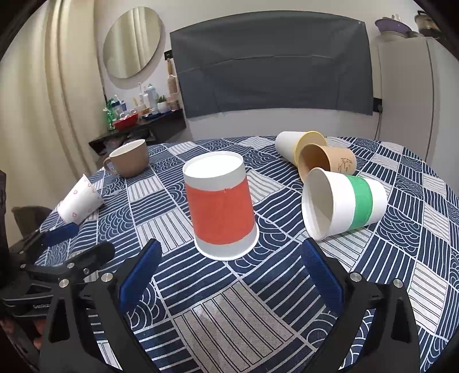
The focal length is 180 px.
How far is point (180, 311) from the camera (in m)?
0.127
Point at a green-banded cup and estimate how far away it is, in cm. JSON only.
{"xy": [342, 202], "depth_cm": 13.2}
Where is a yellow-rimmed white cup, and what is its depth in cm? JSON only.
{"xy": [298, 143], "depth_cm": 25.5}
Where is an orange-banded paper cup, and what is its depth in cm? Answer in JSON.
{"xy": [220, 208], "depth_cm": 14.3}
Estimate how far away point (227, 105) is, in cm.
93.8
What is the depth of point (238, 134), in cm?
102.9
